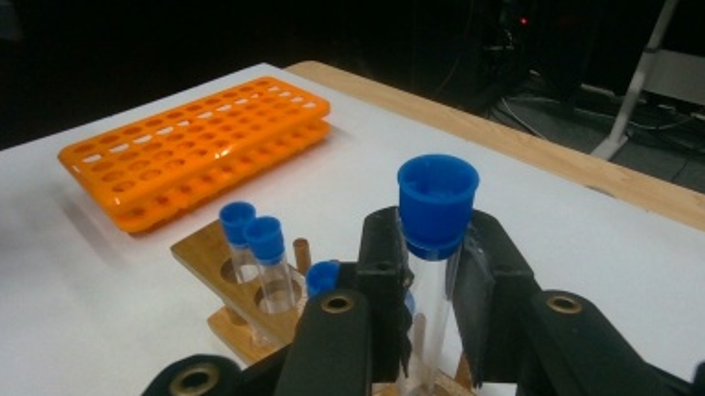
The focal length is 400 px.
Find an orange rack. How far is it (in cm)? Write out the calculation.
Location: (162, 163)
Edge pixels: (91, 193), (329, 108)
Span in the image = sqrt((329 - 91)^2 + (193 - 108)^2) = 253 px
Real span: about 23.5 cm
Distance = focal length * real span / span in the image = 400 * 23.5 / 253 = 37.2 cm
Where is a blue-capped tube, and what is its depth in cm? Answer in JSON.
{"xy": [435, 177], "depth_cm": 7.3}
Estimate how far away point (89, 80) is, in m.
0.963
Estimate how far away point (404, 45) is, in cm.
159.1
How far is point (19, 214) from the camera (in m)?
0.379
